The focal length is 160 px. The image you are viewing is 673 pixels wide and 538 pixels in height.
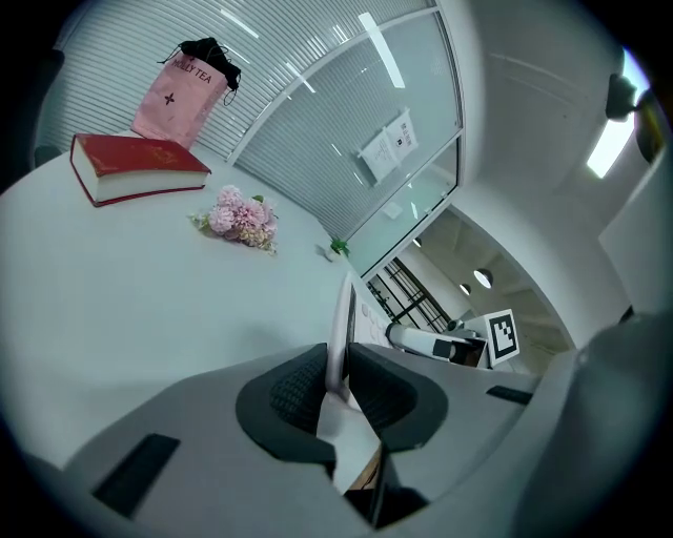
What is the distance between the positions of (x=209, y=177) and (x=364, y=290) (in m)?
0.71

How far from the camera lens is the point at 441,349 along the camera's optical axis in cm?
15.8

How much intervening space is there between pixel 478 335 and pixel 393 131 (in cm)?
123.7

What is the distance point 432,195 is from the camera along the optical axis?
1.83m

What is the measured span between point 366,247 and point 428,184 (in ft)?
3.58

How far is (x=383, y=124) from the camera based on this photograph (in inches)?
31.12

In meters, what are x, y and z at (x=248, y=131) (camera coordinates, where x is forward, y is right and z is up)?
(0.517, -0.390, 0.606)

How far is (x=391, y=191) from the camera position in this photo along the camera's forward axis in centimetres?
130.6

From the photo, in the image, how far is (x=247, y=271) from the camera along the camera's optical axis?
257mm

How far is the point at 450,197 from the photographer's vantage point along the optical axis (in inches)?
75.07

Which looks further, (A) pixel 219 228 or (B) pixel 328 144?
(B) pixel 328 144

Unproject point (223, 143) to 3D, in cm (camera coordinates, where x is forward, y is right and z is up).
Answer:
(50.4, -50.4, 55.7)

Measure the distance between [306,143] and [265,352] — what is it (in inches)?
37.16

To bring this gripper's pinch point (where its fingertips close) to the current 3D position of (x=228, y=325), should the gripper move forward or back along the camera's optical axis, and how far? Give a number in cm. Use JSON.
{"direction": "forward", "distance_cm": 5.7}

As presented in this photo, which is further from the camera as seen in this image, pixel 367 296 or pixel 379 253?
pixel 379 253

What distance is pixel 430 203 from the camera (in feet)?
6.35

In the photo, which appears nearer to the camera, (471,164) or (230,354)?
(230,354)

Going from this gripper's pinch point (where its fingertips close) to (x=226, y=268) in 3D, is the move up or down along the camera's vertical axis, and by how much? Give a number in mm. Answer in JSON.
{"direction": "up", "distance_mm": 54}

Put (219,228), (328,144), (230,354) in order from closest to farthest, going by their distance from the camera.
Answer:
1. (230,354)
2. (219,228)
3. (328,144)

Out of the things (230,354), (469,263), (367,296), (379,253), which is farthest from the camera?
(469,263)

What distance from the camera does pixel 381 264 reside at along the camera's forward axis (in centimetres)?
234.6

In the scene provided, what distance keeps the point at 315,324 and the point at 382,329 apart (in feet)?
0.49

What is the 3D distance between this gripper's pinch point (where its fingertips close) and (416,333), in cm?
10.9

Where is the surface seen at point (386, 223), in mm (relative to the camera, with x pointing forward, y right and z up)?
(1786, 581, 536)

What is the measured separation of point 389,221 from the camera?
178.0 cm

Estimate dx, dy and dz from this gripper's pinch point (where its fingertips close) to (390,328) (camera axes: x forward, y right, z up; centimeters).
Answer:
(7.5, 5.9, -2.1)

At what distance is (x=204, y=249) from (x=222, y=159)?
0.66 m
